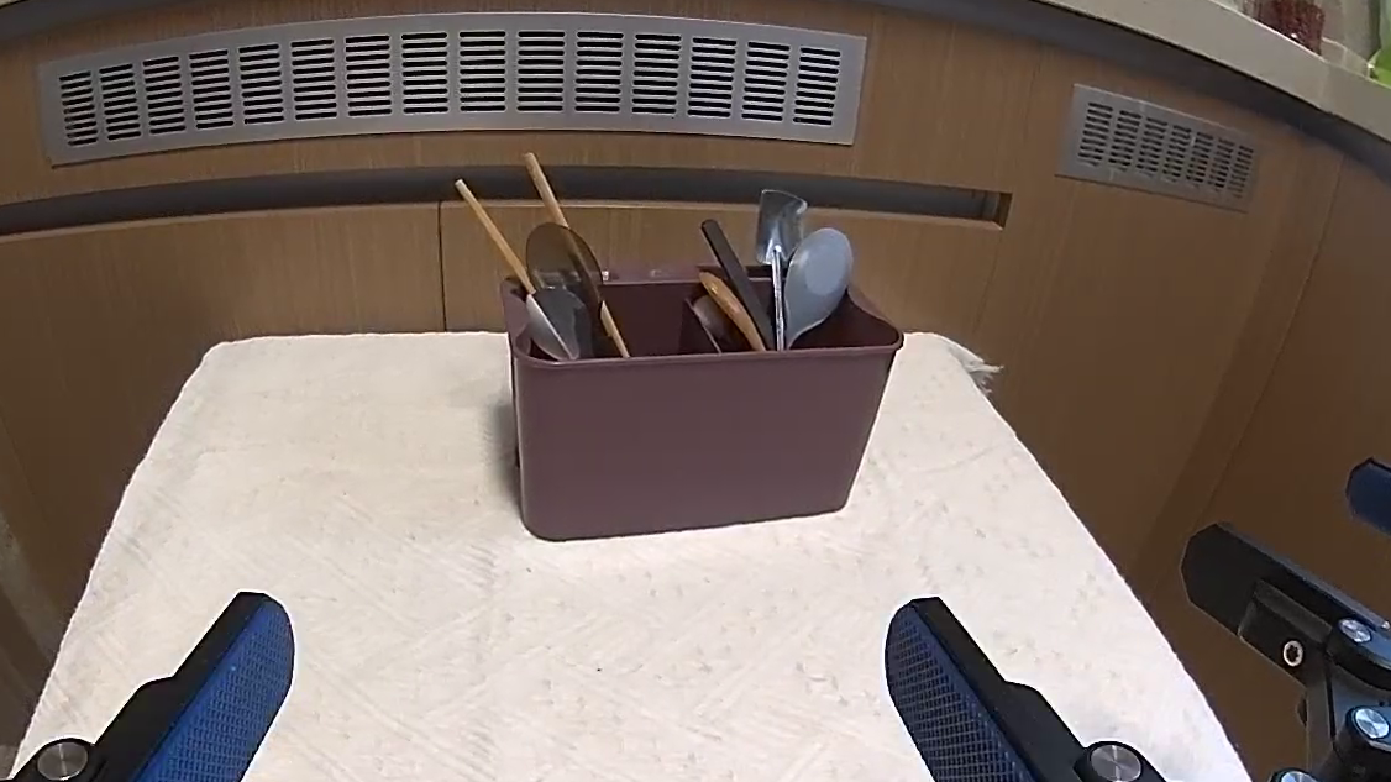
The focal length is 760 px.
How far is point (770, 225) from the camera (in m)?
0.39
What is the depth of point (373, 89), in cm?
45.2
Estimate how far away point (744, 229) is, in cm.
52.5
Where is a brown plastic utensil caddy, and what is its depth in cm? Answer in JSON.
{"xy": [682, 434], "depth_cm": 33.8}
